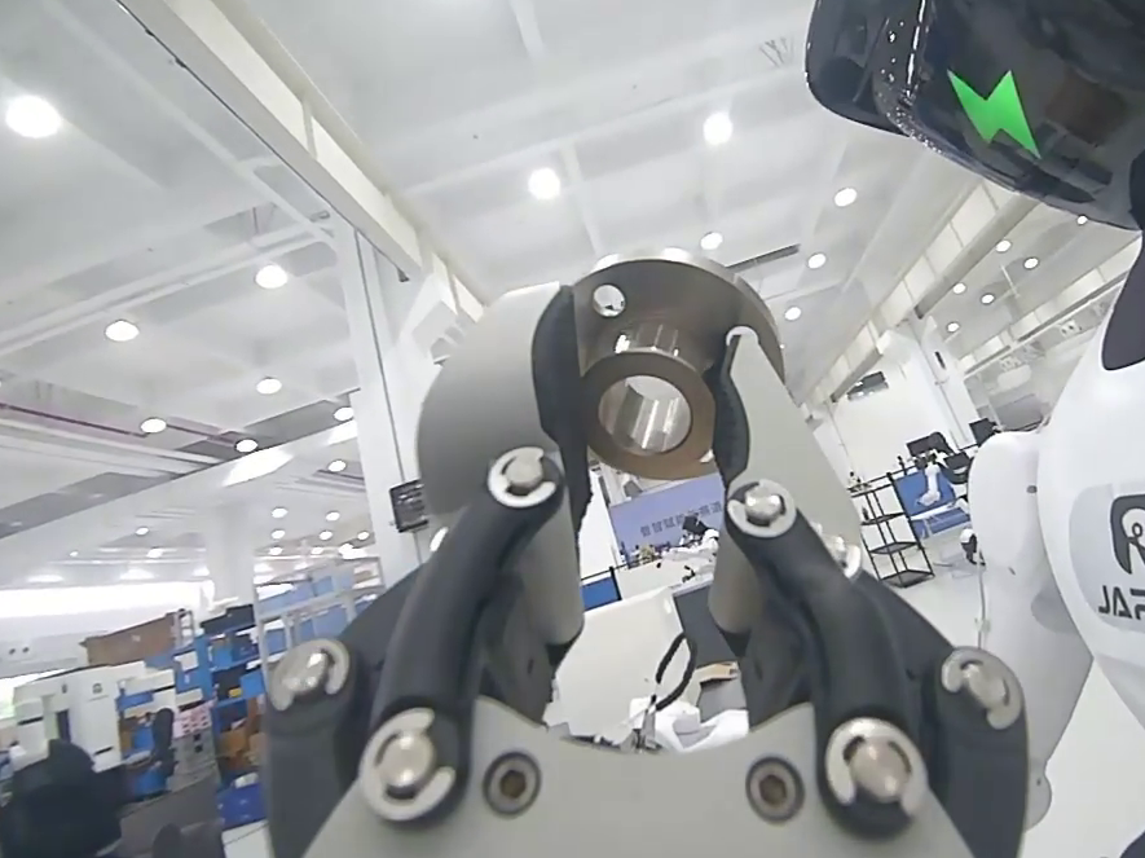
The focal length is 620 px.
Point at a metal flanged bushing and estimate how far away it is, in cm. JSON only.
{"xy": [654, 319], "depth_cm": 13.1}
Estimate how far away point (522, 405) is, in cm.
9.9
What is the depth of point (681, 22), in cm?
479.3
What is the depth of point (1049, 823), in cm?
189.4
